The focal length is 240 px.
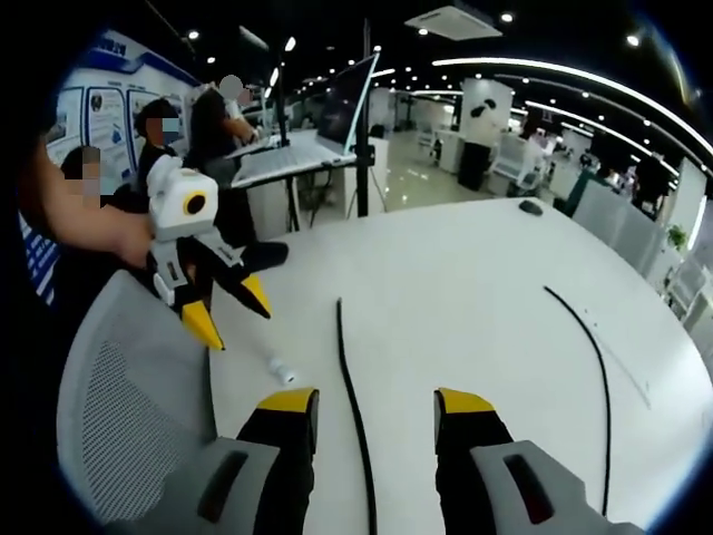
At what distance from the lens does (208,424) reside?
7.68 inches

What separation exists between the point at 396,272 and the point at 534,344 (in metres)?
0.255

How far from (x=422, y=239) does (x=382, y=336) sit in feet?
0.864

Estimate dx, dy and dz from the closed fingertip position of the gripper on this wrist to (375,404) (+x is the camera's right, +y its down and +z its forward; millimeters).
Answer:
(5, 73, 100)

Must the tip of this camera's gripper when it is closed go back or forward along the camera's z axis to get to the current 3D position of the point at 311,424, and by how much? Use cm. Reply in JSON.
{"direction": "back", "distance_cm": 4.9}

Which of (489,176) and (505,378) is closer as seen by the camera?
(505,378)

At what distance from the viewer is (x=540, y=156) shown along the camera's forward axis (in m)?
2.134

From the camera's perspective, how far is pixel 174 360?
20.7cm

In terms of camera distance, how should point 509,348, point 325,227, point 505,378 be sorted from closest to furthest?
point 505,378 → point 509,348 → point 325,227

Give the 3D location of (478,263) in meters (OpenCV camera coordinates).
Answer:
(0.215, -0.027, 0.421)

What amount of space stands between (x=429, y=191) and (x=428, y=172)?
1055 mm

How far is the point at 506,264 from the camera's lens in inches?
16.66

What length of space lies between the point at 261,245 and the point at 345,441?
0.362 meters

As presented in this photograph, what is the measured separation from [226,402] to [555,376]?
425mm

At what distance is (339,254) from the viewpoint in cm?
43.3

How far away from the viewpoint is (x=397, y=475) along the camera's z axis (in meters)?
0.164

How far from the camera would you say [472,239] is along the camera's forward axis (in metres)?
0.495

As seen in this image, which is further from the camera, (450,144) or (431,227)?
(450,144)

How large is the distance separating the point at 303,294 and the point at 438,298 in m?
0.207

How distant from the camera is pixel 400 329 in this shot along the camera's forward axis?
0.304 m

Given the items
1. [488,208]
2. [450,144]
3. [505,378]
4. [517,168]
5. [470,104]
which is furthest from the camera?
[470,104]

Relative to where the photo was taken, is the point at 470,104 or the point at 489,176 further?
the point at 470,104

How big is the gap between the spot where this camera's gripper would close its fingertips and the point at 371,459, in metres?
0.125

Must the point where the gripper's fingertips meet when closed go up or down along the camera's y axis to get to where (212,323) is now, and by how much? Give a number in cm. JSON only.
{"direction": "up", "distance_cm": 2.1}

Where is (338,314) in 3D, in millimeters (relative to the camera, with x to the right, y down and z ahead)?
(-40, 52, 322)

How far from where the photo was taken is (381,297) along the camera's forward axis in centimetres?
35.2

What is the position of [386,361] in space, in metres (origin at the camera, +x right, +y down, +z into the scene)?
(0.022, 0.100, 0.267)
